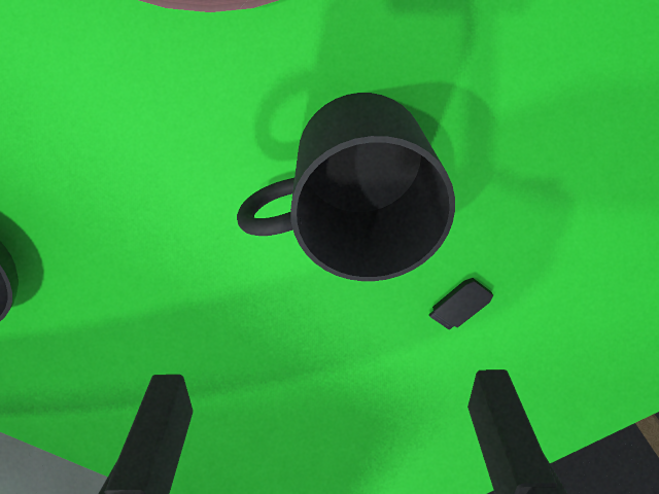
(1) Please compute the straight-line distance between the plug at (461, 304) and the mug at (361, 191). Roughly is fine.
Solution: ~13cm
(2) Of the point at (438, 15) and the mug at (361, 191), which one is farther from the camera?
Solution: the mug at (361, 191)
(3) Less than 15cm from the camera: is that where the plug at (461, 304) is?
Solution: no
(4) closer one? the point at (576, 13) / the point at (410, 302)
Solution: the point at (576, 13)
